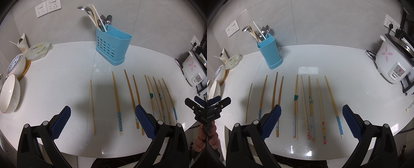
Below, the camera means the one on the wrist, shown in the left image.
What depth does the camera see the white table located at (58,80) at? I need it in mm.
Approx. 298 millimeters.
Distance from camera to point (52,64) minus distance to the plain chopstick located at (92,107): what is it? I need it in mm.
Approx. 84 millimeters.
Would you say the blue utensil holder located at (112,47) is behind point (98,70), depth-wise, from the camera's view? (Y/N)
N.
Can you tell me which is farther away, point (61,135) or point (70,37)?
Point (70,37).
